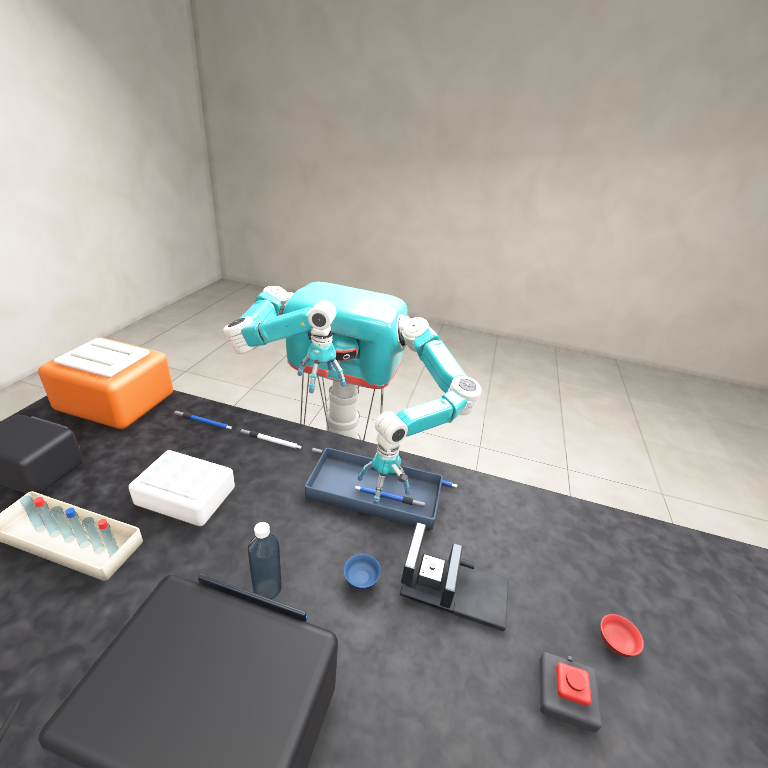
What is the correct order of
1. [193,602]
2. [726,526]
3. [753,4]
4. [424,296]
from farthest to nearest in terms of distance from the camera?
[424,296], [753,4], [726,526], [193,602]

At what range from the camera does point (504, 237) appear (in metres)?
3.806

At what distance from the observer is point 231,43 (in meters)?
3.651

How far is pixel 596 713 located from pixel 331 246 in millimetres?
4120

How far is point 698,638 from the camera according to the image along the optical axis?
3.321 ft

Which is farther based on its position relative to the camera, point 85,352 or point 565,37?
point 565,37

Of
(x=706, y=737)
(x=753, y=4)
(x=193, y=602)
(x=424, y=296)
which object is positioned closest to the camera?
(x=193, y=602)

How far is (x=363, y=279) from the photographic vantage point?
14.388 feet

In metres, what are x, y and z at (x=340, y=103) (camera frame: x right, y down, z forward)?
(-0.368, -2.372, 3.644)

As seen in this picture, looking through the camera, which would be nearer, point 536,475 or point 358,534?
point 358,534

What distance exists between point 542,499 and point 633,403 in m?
2.571

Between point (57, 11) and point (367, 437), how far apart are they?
3.253 metres

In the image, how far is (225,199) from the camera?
172.27 inches

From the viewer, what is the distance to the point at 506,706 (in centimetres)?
85.9

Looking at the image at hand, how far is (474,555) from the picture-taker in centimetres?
114.6

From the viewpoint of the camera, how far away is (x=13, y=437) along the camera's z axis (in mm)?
1174

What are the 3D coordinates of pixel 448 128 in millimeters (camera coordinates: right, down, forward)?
(526, -2082, 3512)

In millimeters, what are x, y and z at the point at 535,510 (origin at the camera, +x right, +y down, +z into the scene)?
(457, 381, 1299)

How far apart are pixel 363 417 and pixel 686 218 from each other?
2.954 meters

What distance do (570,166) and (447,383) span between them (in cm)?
297.2

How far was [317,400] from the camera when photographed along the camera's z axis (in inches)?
120.68

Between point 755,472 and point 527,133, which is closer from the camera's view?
point 755,472

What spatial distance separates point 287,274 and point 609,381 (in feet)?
10.844
